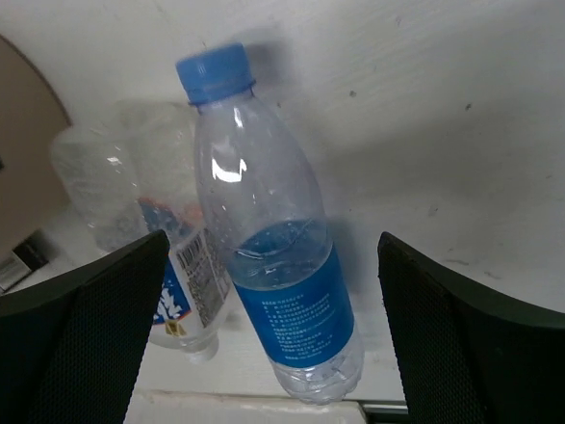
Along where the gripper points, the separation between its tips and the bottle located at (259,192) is 4.5cm.
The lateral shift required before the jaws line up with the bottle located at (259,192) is 0.9cm left.
